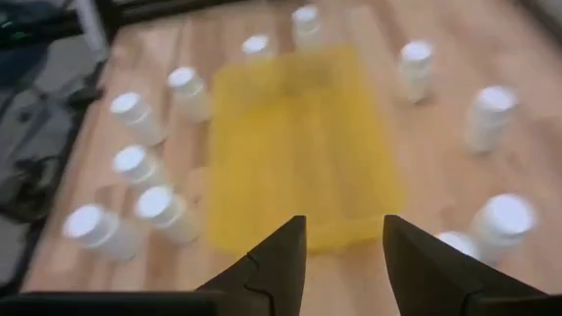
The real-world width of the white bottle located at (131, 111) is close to 3.5 centimeters.
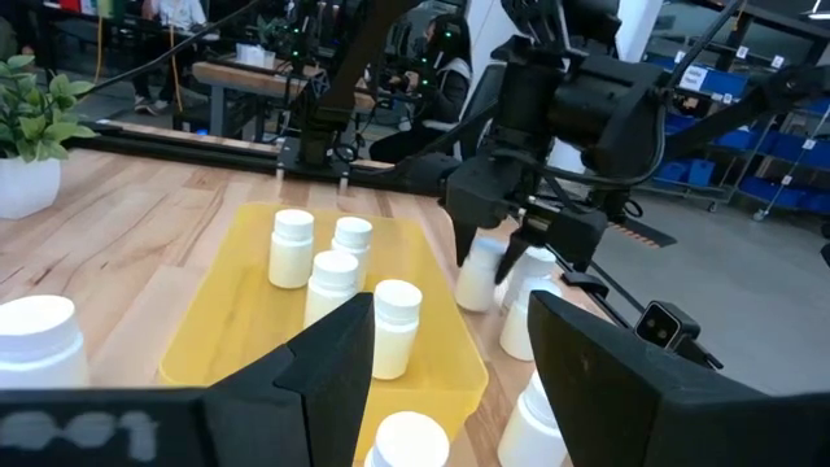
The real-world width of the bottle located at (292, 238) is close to 3.7 centimeters.
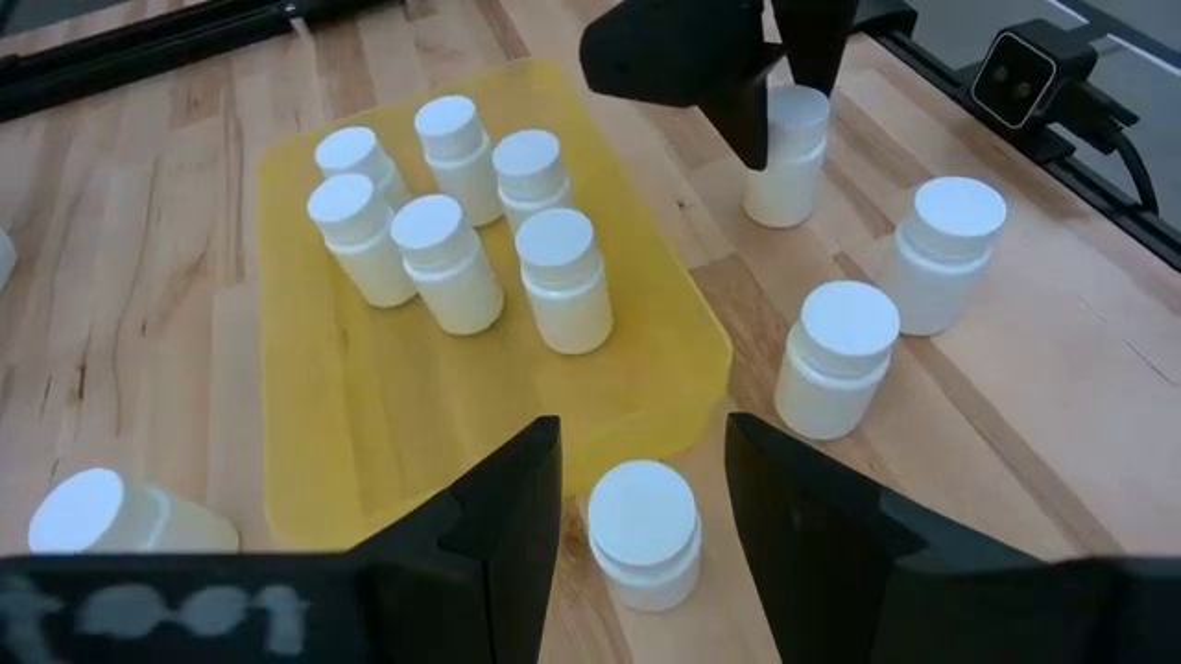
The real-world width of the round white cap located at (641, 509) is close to 3.4 centimeters.
